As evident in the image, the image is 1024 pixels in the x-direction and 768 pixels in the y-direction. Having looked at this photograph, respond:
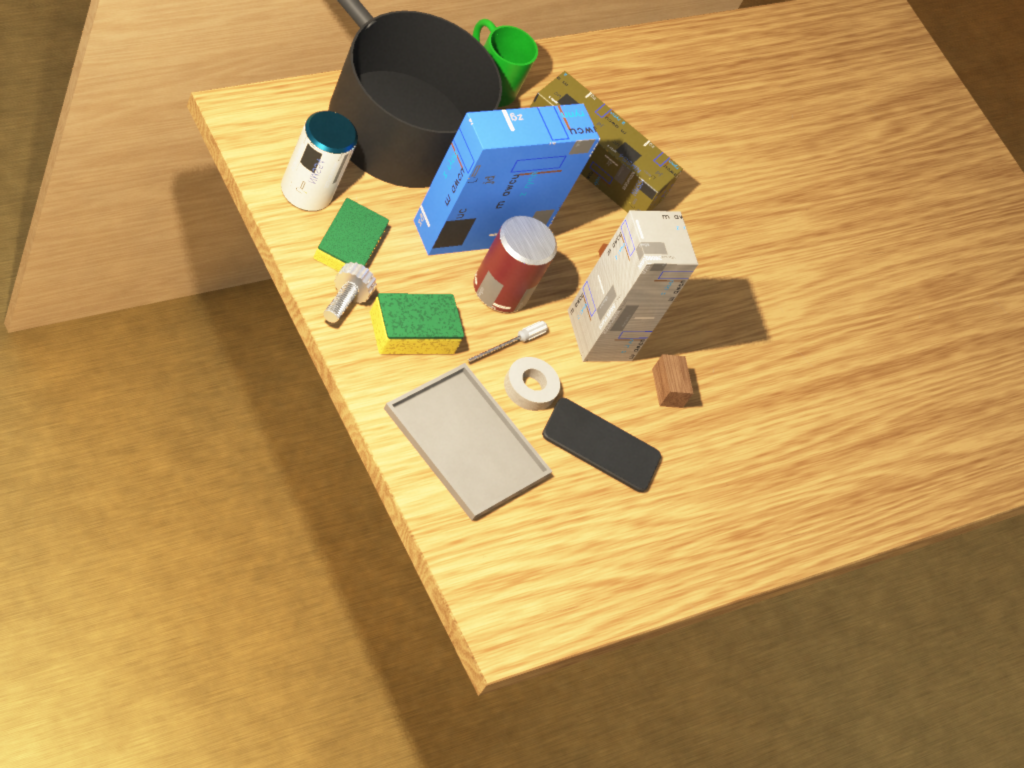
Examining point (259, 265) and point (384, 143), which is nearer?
point (384, 143)

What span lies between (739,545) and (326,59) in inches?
42.46

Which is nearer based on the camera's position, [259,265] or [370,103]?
[370,103]

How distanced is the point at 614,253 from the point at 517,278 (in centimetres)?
12.3

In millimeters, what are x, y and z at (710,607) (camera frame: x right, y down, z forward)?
(234, 264, 2531)

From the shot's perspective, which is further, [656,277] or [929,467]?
[929,467]

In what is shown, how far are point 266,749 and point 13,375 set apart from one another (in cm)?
73.7

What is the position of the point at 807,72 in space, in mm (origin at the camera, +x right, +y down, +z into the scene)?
(430, -453, 3118)

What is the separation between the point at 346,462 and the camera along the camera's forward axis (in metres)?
3.556

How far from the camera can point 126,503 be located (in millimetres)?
3372

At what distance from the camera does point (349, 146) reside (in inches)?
101.25

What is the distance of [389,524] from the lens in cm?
351.8

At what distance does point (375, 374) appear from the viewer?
2.551 meters

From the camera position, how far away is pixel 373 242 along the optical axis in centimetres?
262.8

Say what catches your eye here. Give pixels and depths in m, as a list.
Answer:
- screwdriver (521,336): 2.645 m
- bolt (350,289): 2.567 m

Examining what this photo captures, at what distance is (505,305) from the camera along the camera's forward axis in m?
2.655

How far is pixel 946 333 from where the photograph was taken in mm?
2919

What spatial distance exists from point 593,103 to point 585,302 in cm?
32.2
